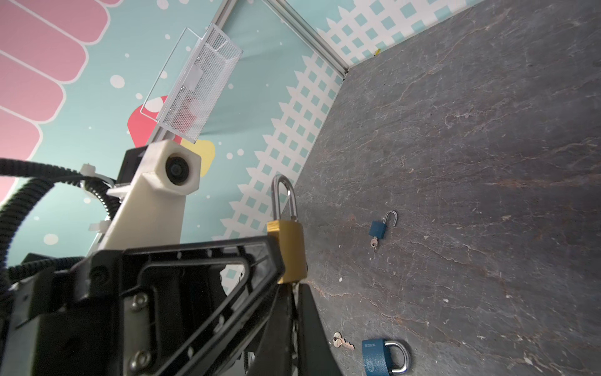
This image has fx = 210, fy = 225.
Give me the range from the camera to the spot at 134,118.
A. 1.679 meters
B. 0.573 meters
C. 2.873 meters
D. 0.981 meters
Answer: B.
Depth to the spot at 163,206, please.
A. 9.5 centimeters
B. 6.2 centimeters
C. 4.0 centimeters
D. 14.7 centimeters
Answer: D.
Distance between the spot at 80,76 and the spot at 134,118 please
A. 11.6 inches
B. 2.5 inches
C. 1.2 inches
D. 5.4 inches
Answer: D.
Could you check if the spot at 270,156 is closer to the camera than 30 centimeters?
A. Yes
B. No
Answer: B.
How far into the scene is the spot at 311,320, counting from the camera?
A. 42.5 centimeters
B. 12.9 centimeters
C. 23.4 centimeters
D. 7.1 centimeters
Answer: D.
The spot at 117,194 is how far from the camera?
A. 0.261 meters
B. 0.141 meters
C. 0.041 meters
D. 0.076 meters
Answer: B.
